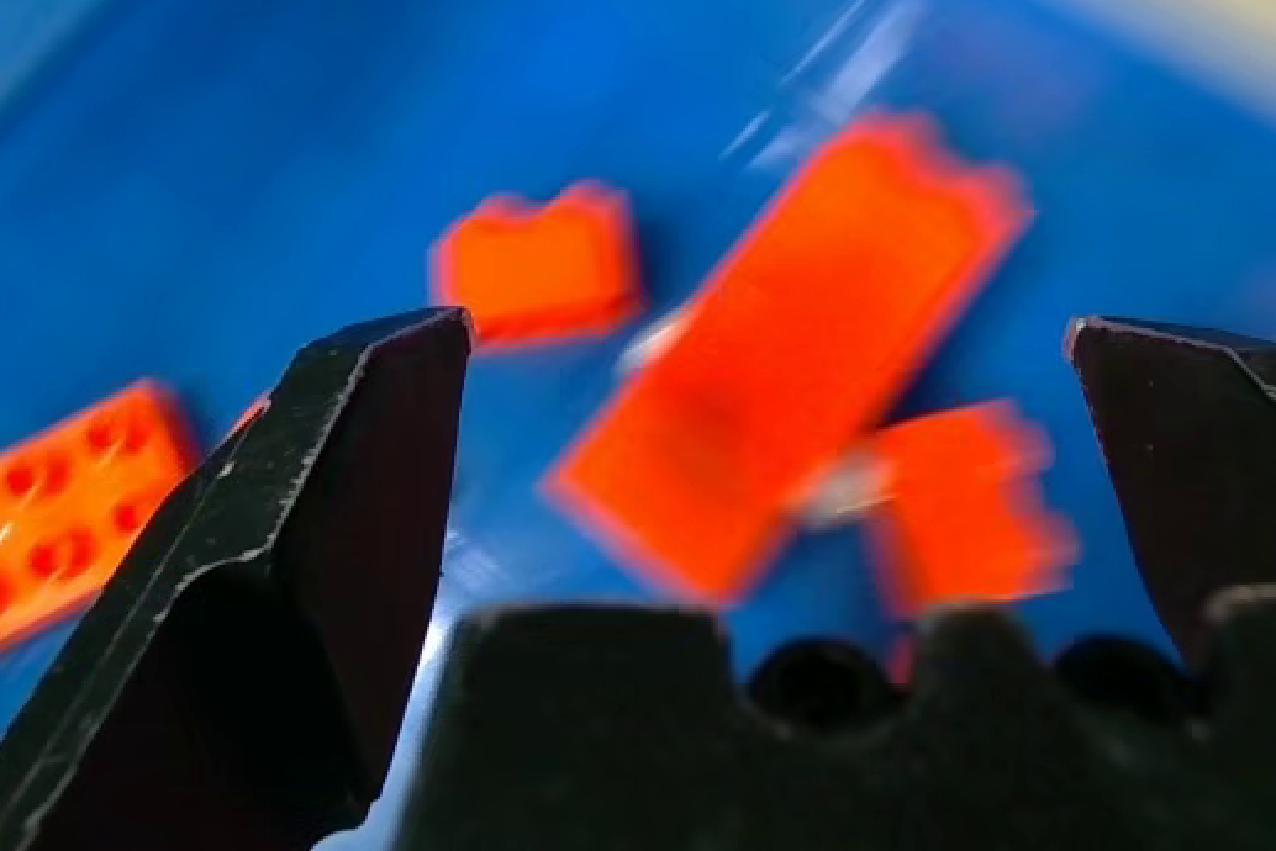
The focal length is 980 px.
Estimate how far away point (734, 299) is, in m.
0.137
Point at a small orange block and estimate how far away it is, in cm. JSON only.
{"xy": [546, 272], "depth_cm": 15.3}
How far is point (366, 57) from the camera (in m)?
0.185
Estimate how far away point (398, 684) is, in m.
0.072
